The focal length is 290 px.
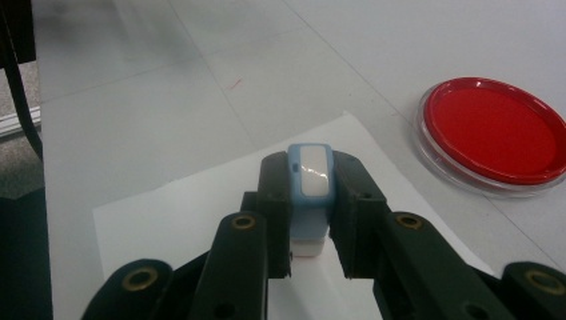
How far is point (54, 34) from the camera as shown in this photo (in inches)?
8.82

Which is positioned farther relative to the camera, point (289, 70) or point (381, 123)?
point (289, 70)

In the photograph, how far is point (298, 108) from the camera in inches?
7.24

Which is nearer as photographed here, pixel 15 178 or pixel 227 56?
pixel 227 56

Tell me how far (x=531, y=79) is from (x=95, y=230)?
288 millimetres

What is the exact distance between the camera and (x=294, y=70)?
0.205 meters

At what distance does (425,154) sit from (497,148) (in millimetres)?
35

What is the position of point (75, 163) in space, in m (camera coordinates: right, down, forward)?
(-0.113, 0.002, 0.157)

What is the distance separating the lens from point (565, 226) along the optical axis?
0.141m

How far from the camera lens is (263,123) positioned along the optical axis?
17.6cm

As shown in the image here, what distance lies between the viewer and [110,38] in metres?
0.223

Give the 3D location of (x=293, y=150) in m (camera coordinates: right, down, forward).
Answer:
(0.003, -0.003, 0.096)

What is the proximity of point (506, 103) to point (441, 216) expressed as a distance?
0.087m

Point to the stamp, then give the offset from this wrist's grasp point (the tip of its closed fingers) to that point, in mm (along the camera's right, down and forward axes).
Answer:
(310, 194), offset (-1, 4, -26)

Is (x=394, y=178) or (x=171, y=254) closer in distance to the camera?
(x=171, y=254)

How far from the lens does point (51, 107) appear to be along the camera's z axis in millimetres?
180

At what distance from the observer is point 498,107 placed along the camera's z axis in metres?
0.169

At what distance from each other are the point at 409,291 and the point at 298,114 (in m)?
0.137
